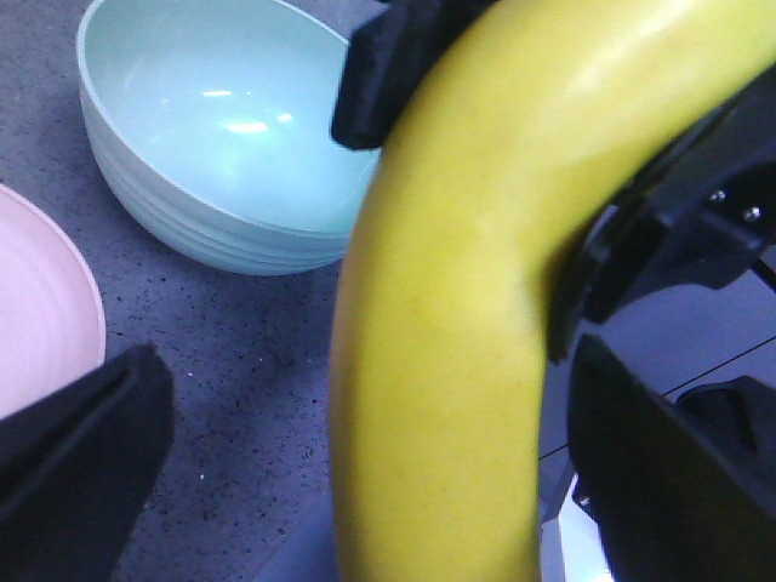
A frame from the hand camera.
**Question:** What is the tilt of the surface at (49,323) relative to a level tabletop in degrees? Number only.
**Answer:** 28

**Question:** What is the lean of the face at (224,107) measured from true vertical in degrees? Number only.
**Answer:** 47

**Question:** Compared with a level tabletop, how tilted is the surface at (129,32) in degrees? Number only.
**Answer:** 75

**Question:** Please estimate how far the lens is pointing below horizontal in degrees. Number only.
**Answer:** 44

